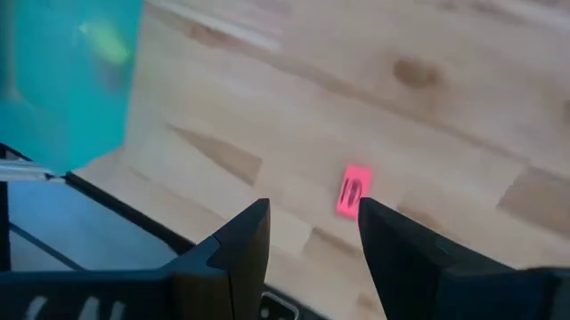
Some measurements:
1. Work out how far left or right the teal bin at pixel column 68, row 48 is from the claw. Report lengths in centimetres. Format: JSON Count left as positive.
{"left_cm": 25.2}
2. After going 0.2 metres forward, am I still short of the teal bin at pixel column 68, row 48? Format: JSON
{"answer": true}
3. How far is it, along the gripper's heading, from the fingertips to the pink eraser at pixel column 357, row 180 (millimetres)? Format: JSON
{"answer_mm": 130}
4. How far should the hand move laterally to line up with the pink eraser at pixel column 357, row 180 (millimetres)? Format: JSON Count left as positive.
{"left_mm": -46}
